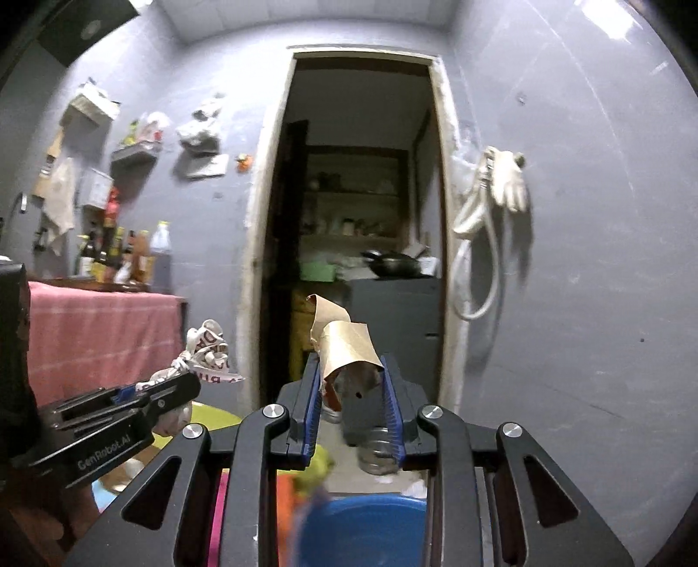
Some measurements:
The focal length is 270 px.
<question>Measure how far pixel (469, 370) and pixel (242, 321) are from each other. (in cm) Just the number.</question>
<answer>78.5</answer>
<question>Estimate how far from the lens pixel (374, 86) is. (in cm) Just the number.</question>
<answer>132.8</answer>
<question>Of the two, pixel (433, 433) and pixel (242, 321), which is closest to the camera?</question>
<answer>pixel (433, 433)</answer>
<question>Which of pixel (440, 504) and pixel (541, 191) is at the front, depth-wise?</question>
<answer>pixel (440, 504)</answer>
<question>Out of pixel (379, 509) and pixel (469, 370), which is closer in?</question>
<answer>pixel (379, 509)</answer>
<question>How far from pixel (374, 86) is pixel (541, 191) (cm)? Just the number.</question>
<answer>134.2</answer>
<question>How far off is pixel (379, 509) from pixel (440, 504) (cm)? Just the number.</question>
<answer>46.0</answer>
